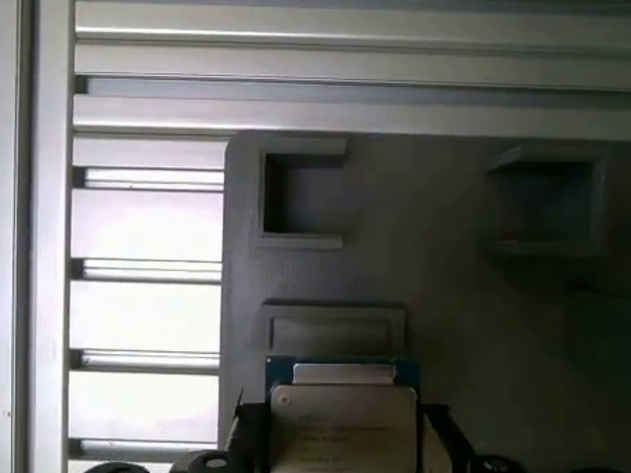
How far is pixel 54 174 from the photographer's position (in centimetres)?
23.2

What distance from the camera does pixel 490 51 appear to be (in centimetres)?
23.8

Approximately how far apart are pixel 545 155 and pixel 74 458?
0.229 meters

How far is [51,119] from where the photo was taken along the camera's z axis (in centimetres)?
23.2

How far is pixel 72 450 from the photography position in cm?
23.4

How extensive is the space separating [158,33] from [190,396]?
157 millimetres

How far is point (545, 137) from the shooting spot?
0.237 m

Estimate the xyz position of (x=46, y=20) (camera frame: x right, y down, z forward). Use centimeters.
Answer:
(-11.5, -9.2, 23.2)

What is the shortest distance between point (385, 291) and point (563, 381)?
3.38 inches

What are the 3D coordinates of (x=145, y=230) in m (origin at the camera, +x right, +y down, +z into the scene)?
(-0.073, -0.003, 0.234)

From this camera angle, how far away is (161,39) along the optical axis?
0.774 feet

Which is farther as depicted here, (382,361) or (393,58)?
(393,58)

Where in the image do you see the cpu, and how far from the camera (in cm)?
(342, 451), 15.4 cm

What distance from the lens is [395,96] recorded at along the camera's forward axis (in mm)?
237

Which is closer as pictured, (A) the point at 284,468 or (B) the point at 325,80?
(A) the point at 284,468

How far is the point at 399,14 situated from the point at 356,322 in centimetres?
13.2

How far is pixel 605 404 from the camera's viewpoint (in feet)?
0.765
